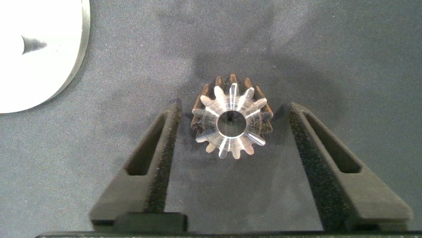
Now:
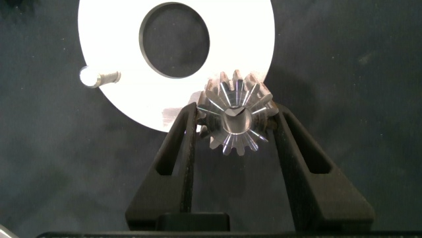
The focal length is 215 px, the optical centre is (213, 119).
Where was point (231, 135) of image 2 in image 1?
moved
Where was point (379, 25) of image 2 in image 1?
out of view
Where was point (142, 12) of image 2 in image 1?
out of view
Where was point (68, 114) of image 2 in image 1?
out of view
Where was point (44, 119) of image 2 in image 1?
out of view
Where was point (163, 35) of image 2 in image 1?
out of view
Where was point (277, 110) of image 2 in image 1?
on the gripper
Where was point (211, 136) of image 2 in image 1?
on the gripper
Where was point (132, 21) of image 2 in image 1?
out of view
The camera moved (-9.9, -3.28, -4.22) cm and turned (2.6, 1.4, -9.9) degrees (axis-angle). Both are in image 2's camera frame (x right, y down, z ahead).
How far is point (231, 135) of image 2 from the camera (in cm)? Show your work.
Match in image 1: it moved, so can't triangulate
Depth ≈ 10.9 cm
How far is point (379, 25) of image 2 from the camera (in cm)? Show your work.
Match in image 1: out of view, so can't triangulate
Depth ≈ 14.4 cm
